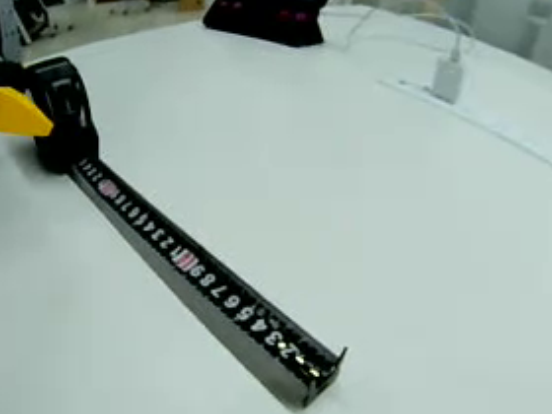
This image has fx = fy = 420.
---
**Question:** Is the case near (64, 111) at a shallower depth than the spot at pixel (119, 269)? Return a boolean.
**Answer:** false

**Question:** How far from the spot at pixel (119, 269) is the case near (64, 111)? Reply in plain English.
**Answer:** The 3D distance between the case near (64, 111) and the spot at pixel (119, 269) comes to 15.2 centimeters.

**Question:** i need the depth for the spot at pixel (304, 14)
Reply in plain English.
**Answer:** The distance between the lens and the spot at pixel (304, 14) is 61.7 centimeters.

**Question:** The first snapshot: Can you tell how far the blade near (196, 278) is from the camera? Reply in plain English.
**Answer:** The range from the camera to the blade near (196, 278) is 21.3 centimeters.

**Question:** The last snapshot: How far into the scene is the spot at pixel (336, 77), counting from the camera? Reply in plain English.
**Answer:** The distance between the lens and the spot at pixel (336, 77) is 46.6 centimeters.

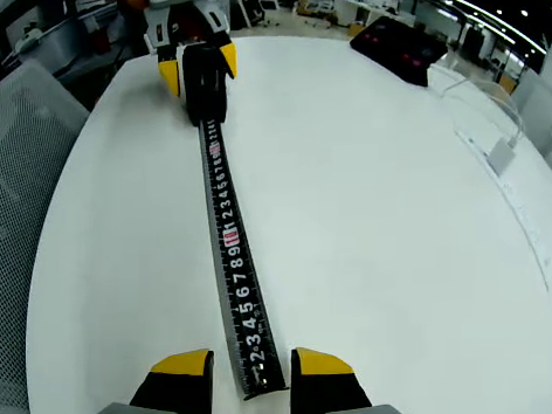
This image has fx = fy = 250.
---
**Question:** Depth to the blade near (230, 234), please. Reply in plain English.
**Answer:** Along the camera's viewing axis, the blade near (230, 234) is 16.8 centimeters out.

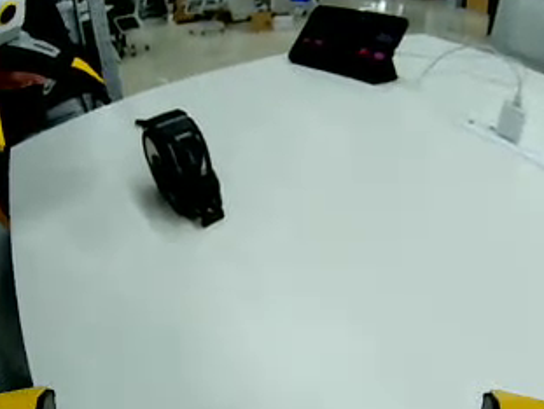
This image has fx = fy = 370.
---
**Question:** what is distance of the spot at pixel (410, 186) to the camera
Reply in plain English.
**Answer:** The spot at pixel (410, 186) is at a depth of 34.0 centimeters.

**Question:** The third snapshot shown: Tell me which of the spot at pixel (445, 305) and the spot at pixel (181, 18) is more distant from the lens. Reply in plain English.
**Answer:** Of the spot at pixel (445, 305) and the spot at pixel (181, 18), the one farther from the camera is the spot at pixel (181, 18).

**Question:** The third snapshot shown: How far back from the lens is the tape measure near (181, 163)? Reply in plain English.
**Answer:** The tape measure near (181, 163) sits 31.9 centimeters from the camera.

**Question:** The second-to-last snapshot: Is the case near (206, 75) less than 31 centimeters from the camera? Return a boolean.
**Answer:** true

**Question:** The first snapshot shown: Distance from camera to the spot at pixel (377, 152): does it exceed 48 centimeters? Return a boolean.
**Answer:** false

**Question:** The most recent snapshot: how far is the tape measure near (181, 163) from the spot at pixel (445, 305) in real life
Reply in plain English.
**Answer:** The actual distance between the spot at pixel (445, 305) and the tape measure near (181, 163) is close to 24.4 centimeters.

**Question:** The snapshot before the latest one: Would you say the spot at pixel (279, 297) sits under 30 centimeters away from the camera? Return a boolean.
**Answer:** true

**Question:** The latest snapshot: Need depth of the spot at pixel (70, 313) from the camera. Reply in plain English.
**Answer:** The distance from the camera to the spot at pixel (70, 313) is 25.4 centimeters.

